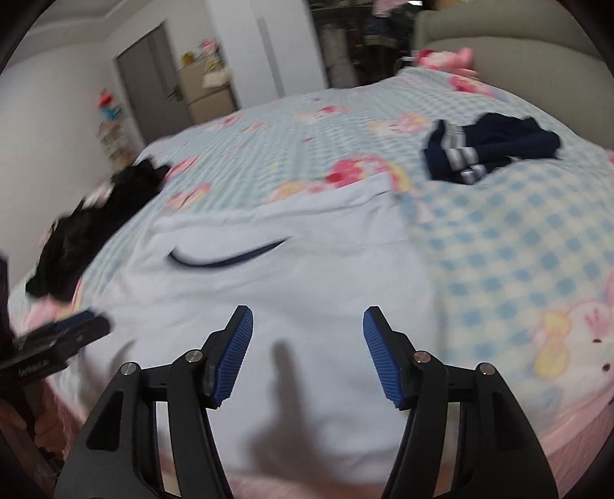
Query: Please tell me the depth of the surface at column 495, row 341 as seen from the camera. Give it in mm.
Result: 112 millimeters
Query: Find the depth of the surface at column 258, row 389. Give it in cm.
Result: 12.2 centimeters
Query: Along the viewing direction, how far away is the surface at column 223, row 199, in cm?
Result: 37.6 centimeters
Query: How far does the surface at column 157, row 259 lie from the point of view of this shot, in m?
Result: 0.280 meters
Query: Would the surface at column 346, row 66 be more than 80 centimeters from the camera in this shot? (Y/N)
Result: Y
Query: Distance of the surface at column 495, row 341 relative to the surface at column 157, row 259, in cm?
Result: 37.6 centimeters
